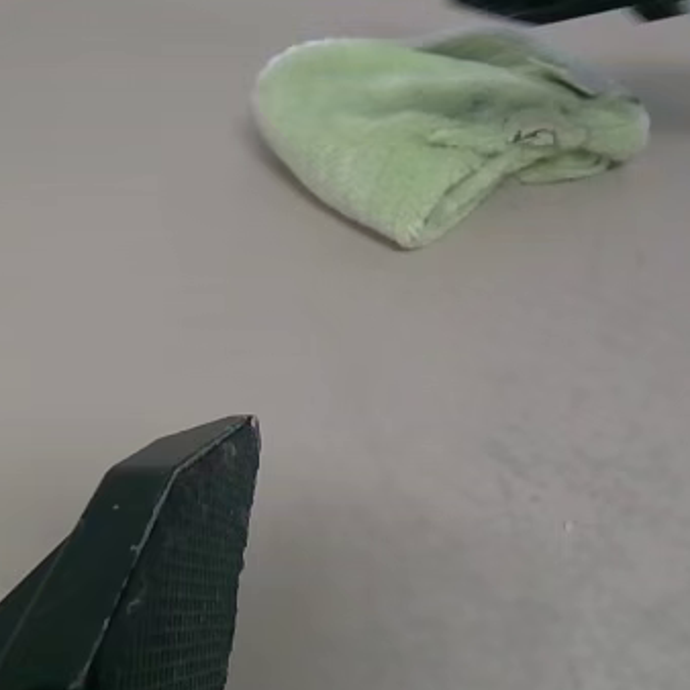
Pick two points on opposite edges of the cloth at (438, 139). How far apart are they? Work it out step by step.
Actual size ≈ 17.7 cm
Endpoints: (274, 149), (647, 128)
Size in pixels = √((647 - 274)² + (149 - 128)²) = 374 px
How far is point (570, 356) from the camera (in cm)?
29.1
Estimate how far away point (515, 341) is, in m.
0.294
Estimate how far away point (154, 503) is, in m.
0.071
